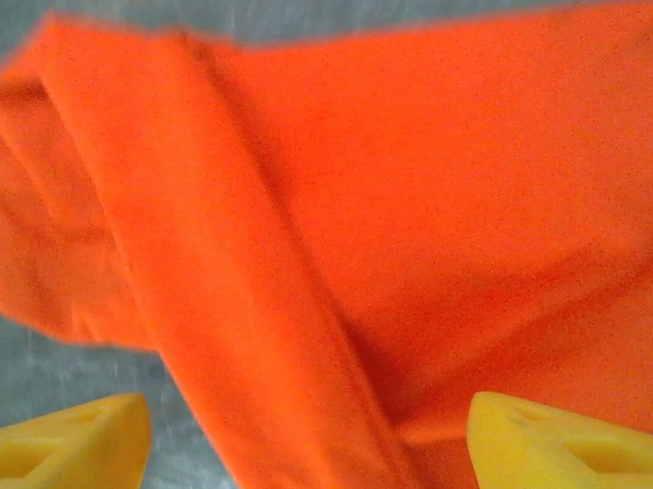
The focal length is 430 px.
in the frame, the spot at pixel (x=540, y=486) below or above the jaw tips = below
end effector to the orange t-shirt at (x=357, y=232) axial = 11.4 cm
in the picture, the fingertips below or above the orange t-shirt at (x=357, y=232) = below
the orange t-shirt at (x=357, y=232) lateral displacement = 2.3 cm to the right
